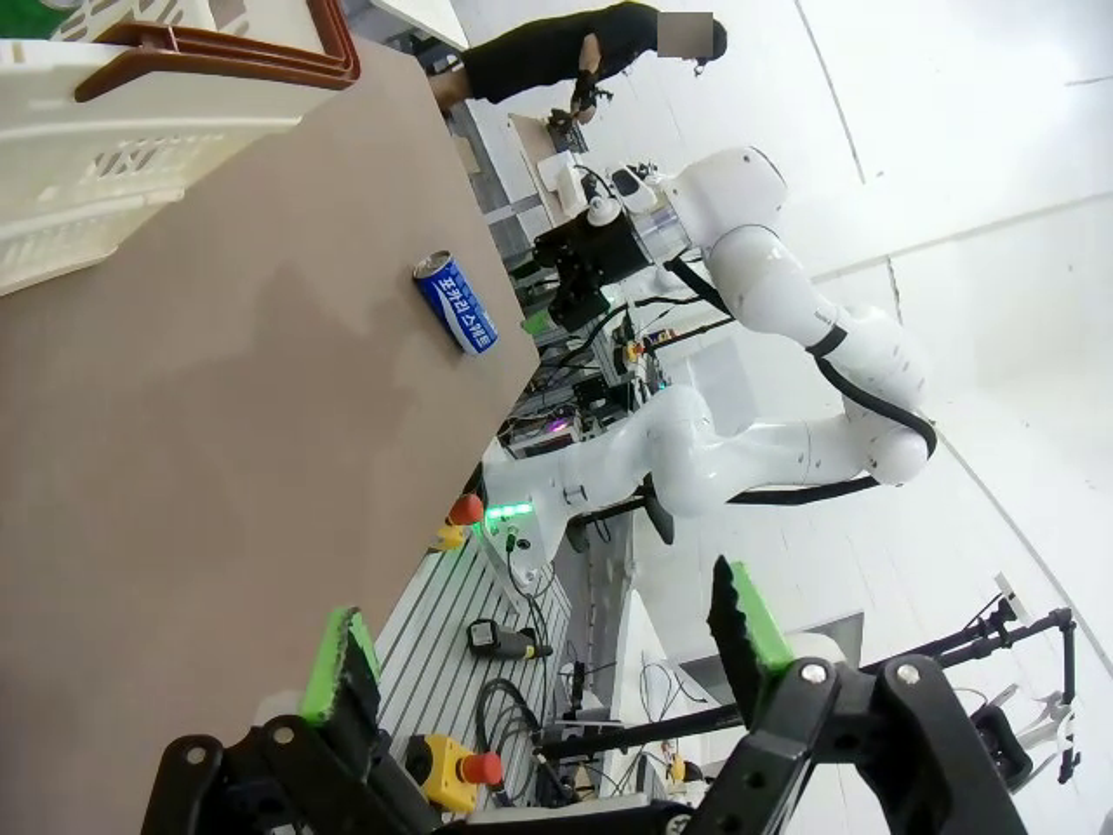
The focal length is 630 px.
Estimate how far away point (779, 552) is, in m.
3.953
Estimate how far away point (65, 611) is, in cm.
23.6
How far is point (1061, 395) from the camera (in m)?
3.707
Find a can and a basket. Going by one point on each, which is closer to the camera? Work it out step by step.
Can: pixel (456, 301), depth ~ 74.8 cm
Basket: pixel (141, 122), depth ~ 16.4 cm
Compare the depths: 16.4 < 74.8
Closer to the camera: basket
